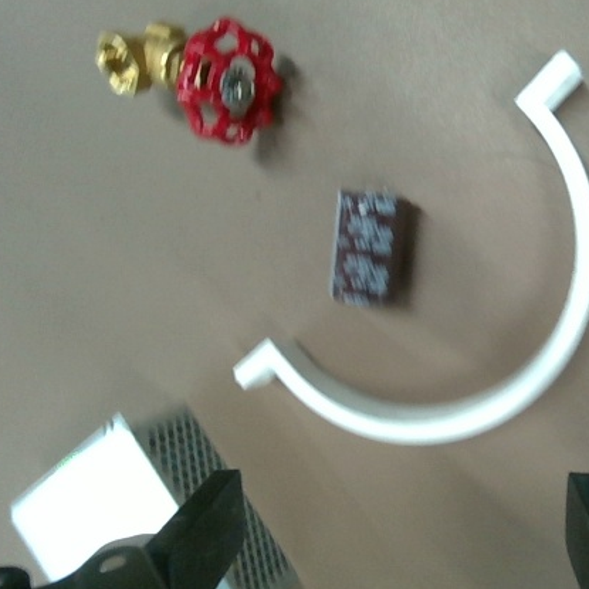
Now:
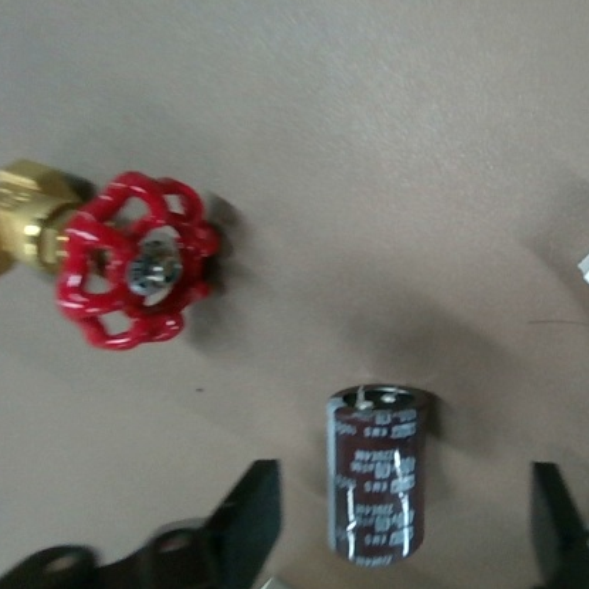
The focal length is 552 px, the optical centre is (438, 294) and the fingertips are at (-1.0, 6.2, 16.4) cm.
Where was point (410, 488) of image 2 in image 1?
[388, 256]
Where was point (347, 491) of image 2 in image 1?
[344, 248]
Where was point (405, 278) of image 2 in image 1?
[405, 117]
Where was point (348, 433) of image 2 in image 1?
[348, 205]
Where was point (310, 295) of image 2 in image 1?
[340, 130]
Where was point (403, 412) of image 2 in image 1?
[388, 197]
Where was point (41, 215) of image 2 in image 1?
[171, 49]
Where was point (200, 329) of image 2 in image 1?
[263, 151]
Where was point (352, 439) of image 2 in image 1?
[350, 208]
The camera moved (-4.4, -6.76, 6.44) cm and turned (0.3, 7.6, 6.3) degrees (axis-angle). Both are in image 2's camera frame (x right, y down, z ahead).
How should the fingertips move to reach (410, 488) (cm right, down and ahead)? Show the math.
Same point in image 1: (388, 256)
Lens distortion: small
With the camera's turn undone = (388, 256) rotated by (-0.3, -7.6, -6.3) degrees = (309, 268)
Parallax in y = 268 - 488 = -220 px
Pixels from centre = 268 - 294 = -26 px
Depth = (focal length * move down - pixels from centre * move ahead) / parallax = (552 * (-6.76) - (-26) * 6.44) / (-220) = (-3731.52 - (-167.44)) / (-220) = -3564.08 / (-220) = 16.2 cm
Right of the camera = (x - centre x) * depth / focal length = (410 - 438) * 16.2 / 552 = -0.8 cm
Down from the camera = (y - centre y) * depth / focal length = (488 - 294) * 16.2 / 552 = 5.7 cm
Offset = (right, down, depth) - fingertips = (-0.8, 5.7, 16.2) - (-1.0, 6.2, 16.4) = (0.2, -0.5, -0.2) cm
Between the fingers? yes
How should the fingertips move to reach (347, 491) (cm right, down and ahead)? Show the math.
Same point in image 1: (344, 248)
Lens distortion: small
With the camera's turn undone = (344, 248) rotated by (-0.3, -7.6, -6.3) degrees = (262, 264)
Parallax in y = 264 - 491 = -227 px
Pixels from centre = 264 - 294 = -30 px
Depth = (focal length * move down - pixels from centre * move ahead) / parallax = (552 * (-6.76) - (-30) * 6.44) / (-227) = (-3731.52 - (-193.2)) / (-227) = -3538.32 / (-227) = 15.6 cm
Right of the camera = (x - centre x) * depth / focal length = (347 - 438) * 15.6 / 552 = -2.6 cm
Down from the camera = (y - centre y) * depth / focal length = (491 - 294) * 15.6 / 552 = 5.6 cm
Offset = (right, down, depth) - fingertips = (-2.6, 5.6, 15.6) - (-1.0, 6.2, 16.4) = (-1.6, -0.6, -0.8) cm
Between the fingers? yes
